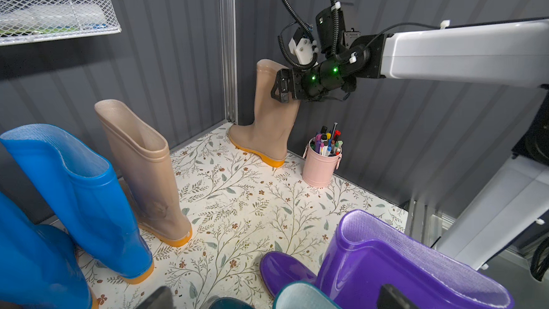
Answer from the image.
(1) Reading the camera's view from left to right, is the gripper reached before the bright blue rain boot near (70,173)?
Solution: no
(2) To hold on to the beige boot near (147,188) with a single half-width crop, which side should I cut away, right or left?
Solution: right
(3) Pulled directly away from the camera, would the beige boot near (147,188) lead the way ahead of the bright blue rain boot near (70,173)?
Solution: yes
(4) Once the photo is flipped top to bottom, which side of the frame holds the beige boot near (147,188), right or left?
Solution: left
